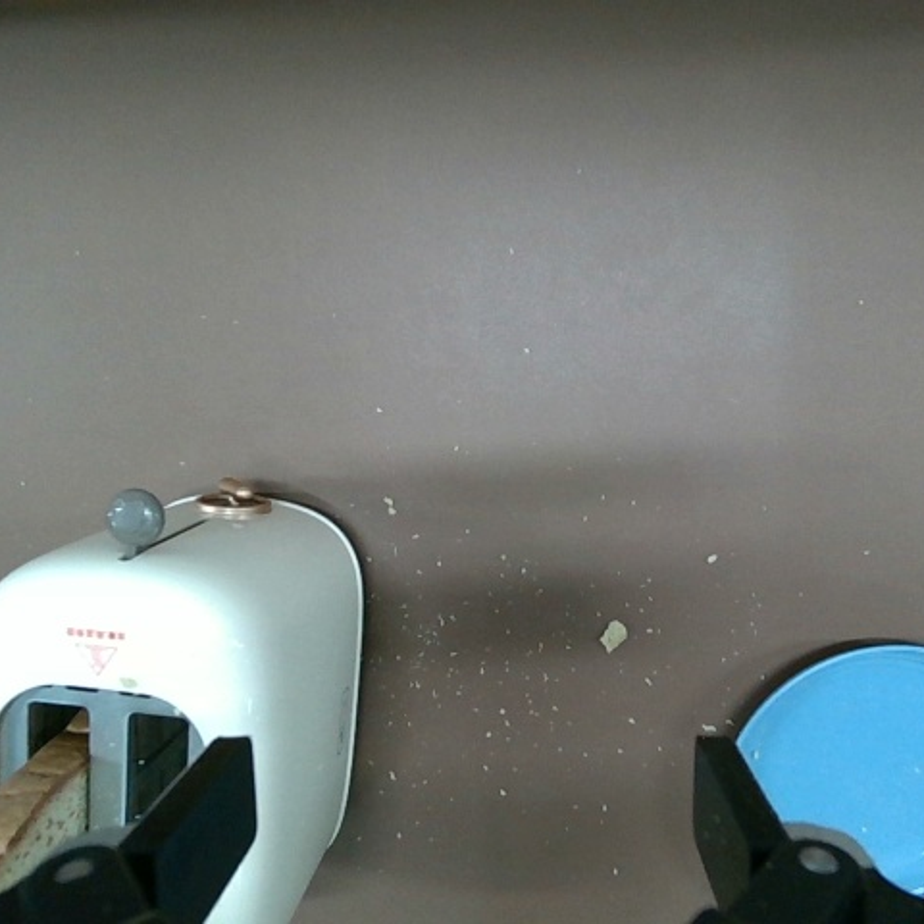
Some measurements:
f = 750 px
Along where the gripper points, the separation between its tips and the plate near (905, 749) is 278 mm.
The separation between the fingertips and the toaster measures 175 mm.
Horizontally, the plate is offset from the gripper to the right.
